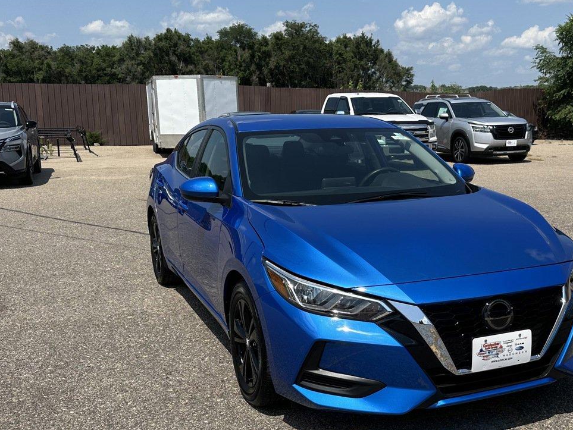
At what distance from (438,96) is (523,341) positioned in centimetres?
2072

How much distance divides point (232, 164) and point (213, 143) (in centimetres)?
67

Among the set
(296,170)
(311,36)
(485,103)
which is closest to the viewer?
(296,170)

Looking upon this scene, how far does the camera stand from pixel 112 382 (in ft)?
14.5

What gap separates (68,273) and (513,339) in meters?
5.14

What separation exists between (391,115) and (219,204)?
15.0 meters

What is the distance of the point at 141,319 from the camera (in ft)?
18.5

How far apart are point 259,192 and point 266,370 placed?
1.21 m

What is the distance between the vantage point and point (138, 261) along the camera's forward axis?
7.73 metres

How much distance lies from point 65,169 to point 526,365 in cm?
1730

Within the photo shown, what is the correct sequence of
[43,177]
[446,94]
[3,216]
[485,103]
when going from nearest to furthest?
[3,216] < [43,177] < [485,103] < [446,94]

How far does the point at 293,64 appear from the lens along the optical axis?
76.7m

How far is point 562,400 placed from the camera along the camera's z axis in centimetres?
380

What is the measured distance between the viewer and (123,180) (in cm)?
1615

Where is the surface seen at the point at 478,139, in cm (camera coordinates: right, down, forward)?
(507, -200, 1881)

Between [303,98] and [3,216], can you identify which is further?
[303,98]

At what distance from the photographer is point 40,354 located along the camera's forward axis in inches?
196

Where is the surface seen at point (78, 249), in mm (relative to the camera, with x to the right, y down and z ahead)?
(-2352, 398, 8481)

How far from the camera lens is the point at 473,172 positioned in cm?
494

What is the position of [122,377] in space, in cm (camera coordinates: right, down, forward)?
(-99, 99, 448)

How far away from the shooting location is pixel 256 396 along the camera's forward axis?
150 inches

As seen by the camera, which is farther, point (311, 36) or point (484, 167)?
point (311, 36)
